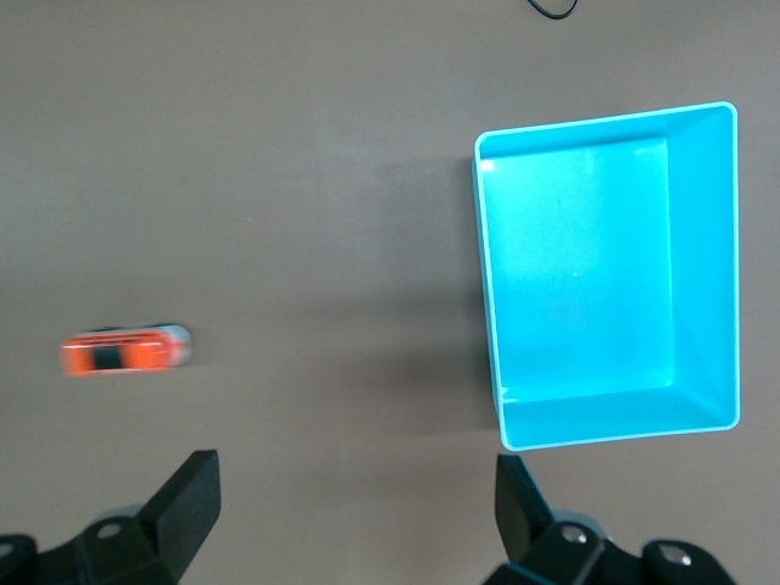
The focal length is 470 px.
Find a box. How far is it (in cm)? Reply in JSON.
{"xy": [608, 274], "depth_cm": 55.1}
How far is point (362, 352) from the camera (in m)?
0.574
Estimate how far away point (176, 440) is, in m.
0.598
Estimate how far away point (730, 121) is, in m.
0.431
